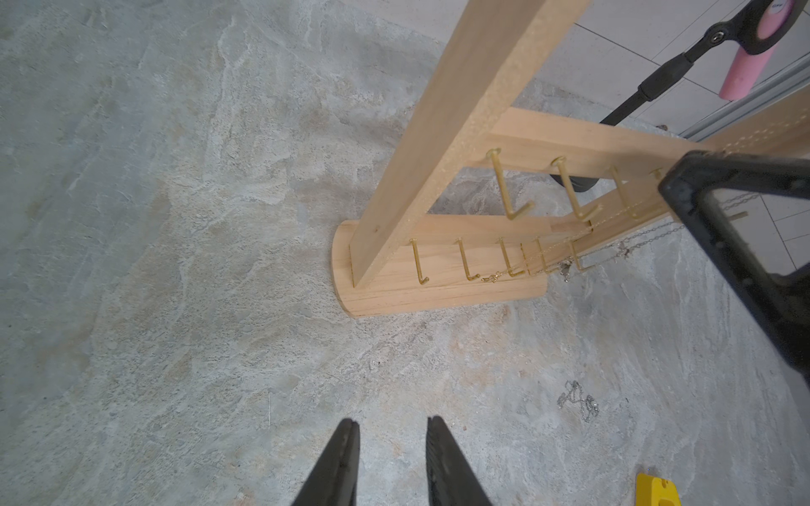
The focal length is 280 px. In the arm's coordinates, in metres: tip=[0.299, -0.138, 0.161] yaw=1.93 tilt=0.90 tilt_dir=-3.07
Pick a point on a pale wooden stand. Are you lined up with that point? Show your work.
Pale wooden stand: pixel (465, 122)
Going straight down, the gripper lands at: (330, 403)
Gap right in the picture ≈ 0.010 m
Gap up in the picture ≈ 0.087 m
Picture right, in the arm's axes = (cos(yaw), sin(yaw)) = (cos(1.93), sin(1.93)) = (-0.352, 0.936)
Picture up, in the arm's axes = (-sin(yaw), cos(yaw)) = (-0.936, -0.352)
Move = gap right * picture right + gap up * picture up = 0.010 * (-0.352, 0.936) + 0.087 * (-0.936, -0.352) = (-0.085, -0.021) m
Goal = tip + move = (0.299, -0.138) + (-0.085, -0.021) = (0.214, -0.159) m
Distance to move = sqrt((-0.085)^2 + (-0.021)^2) = 0.088 m
Lined up (within 0.02 m)? 0.088 >= 0.02, so no
